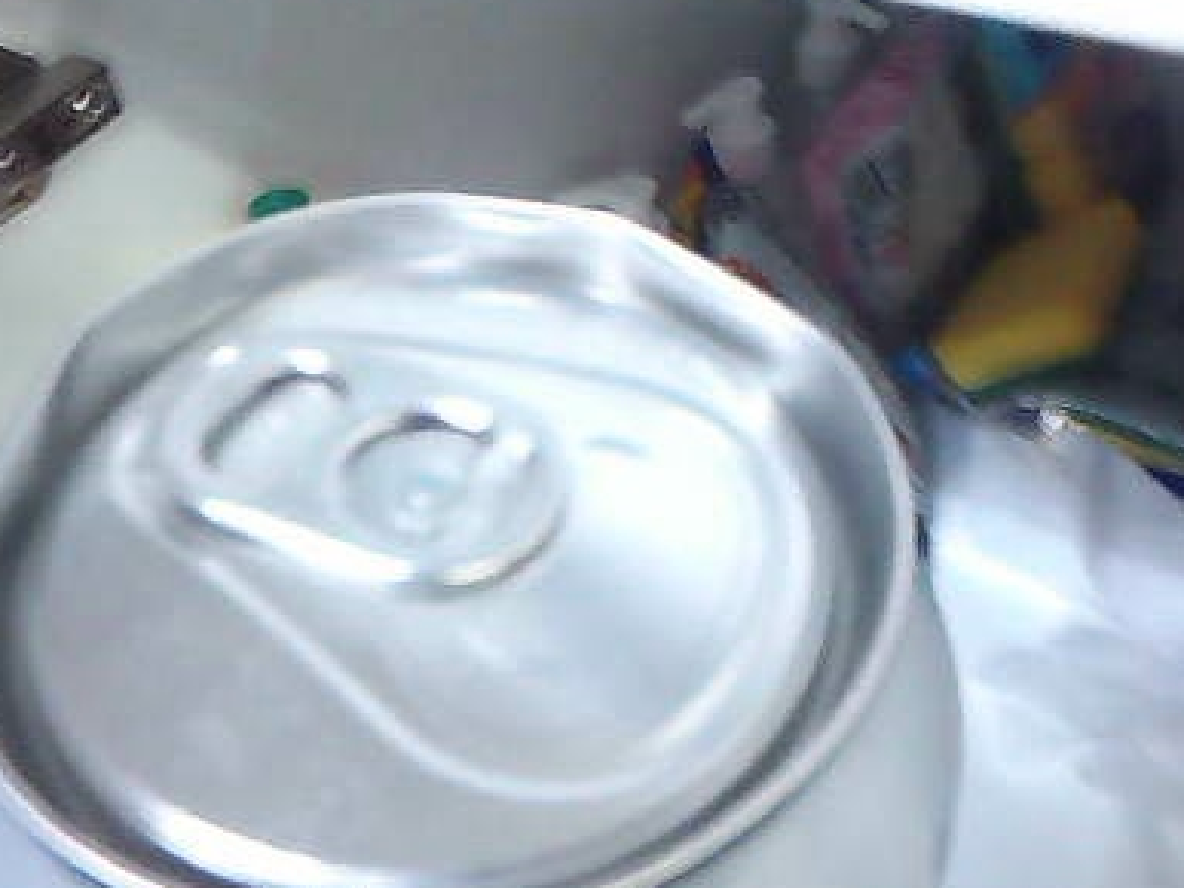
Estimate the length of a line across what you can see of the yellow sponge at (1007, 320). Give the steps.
Actual size ~ 10.3 cm
Endpoints: (936, 356), (1135, 256)
Size in pixels = sqrt((1135 - 936)**2 + (356 - 256)**2) = 223 px
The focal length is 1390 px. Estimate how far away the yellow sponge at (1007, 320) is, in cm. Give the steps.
Depth = focal length * actual size / size in pixels = 1390 * 10.3 / 223 = 64.2 cm
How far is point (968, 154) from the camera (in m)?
0.698
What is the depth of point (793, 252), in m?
0.605
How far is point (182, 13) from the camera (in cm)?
41.2
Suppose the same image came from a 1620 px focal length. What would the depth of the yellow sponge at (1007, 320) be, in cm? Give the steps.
Depth = focal length * actual size / size in pixels = 1620 * 10.3 / 223 = 74.8 cm
